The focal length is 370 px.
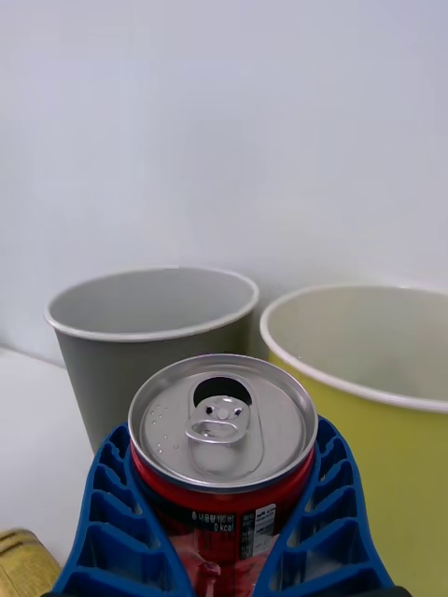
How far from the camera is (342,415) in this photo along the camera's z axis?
21.2 centimetres

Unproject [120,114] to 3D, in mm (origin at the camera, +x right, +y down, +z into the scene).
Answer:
(-124, -226, 443)

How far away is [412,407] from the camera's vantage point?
0.607 ft

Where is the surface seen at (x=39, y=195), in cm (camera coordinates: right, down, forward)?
(-28.2, -16.1, 56.1)

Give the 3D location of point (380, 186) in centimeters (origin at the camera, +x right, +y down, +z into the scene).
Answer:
(14.6, -10.5, 33.7)

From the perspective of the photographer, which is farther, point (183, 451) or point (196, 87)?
point (196, 87)

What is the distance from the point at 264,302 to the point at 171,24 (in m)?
0.314

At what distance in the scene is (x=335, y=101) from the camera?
332 mm

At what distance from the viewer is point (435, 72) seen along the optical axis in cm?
29.1

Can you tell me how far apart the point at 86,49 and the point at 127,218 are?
0.664ft

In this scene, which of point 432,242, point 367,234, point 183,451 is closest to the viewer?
point 183,451

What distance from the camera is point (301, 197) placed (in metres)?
0.375

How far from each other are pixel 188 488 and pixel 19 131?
608 mm

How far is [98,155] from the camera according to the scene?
18.91 inches

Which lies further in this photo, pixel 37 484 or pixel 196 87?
pixel 37 484

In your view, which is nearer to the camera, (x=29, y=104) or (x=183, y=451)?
(x=183, y=451)

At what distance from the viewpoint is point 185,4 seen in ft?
1.198

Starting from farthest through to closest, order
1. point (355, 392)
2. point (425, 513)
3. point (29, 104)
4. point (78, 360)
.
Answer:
point (29, 104) → point (78, 360) → point (425, 513) → point (355, 392)

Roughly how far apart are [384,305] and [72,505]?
1.286 feet

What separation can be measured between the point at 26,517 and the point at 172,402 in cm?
38.8

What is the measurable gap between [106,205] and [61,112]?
0.440ft

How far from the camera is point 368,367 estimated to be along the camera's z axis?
0.369 metres

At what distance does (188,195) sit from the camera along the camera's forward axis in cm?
43.9
